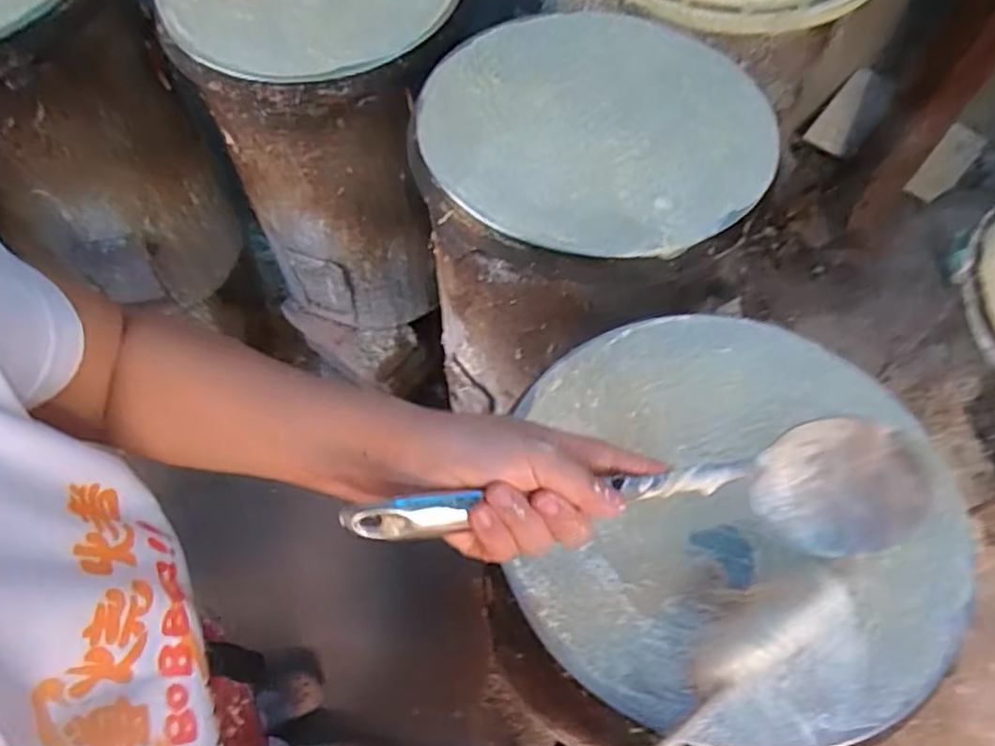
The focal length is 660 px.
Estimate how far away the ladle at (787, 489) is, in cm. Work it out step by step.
Edge pixels: (343, 512), (921, 508)
Physical span ≈ 32.0 cm
Span in pixels = √((921 - 343)² + (512 - 508)²) = 578 px
Distance from the camera = focal length · physical span / span in pixels = 660 · 32.0 / 578 = 36.5 cm
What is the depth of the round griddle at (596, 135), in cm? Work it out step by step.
Edge pixels: (415, 138), (781, 138)
Physical span ≈ 38.1 cm
Span in pixels = 781 - 415 = 366 px
Distance from the camera = focal length · physical span / span in pixels = 660 · 38.1 / 366 = 68.7 cm
